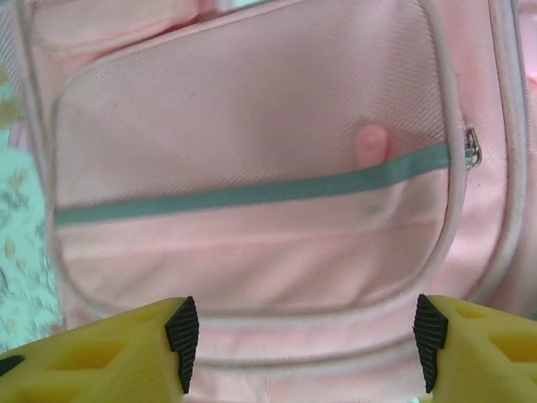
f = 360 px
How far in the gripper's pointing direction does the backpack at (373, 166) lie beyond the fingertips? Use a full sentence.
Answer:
The approach depth from the fingertips to the backpack is about 8.7 centimetres.
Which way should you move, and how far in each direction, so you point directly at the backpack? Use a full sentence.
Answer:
For a straight-on approach to the backpack, shift the end effector 3.3 centimetres right and 0.4 centimetres up.
